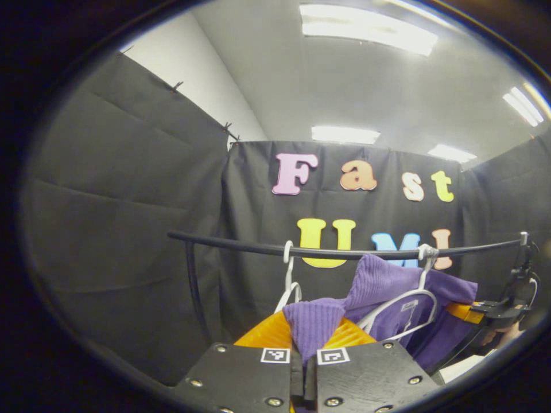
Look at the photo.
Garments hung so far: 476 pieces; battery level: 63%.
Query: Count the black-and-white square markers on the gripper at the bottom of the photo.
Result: There are two square markers on the gripper.
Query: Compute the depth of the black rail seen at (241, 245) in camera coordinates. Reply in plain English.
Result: The depth at the black rail seen at (241, 245) is 13.6 inches.
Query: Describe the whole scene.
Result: A fisheye view shows a dark clothes rack with white hangers and purple clothing in a space enclosed by black curtains. Colourful letters spelling "Fast UMI" are fixed to the back curtain, and bright ceiling lights shine overhead. The dark jaws of a gripper, with square printed markers on them, hold part of the clothing at the bottom.
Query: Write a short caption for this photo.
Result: A gripper faces purple clothing on a rack in front of a black backdrop with colourful letters.
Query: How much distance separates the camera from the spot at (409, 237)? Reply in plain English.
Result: Along the camera's viewing axis, the spot at (409, 237) is 36.6 inches out.
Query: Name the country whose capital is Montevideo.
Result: Uruguay
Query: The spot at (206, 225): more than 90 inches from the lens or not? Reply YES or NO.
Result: NO
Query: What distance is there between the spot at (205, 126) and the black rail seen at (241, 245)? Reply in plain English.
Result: Between the spot at (205, 126) and the black rail seen at (241, 245), the distance is 42.6 inches.
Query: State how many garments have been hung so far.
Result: 476 garments have been hung so far.
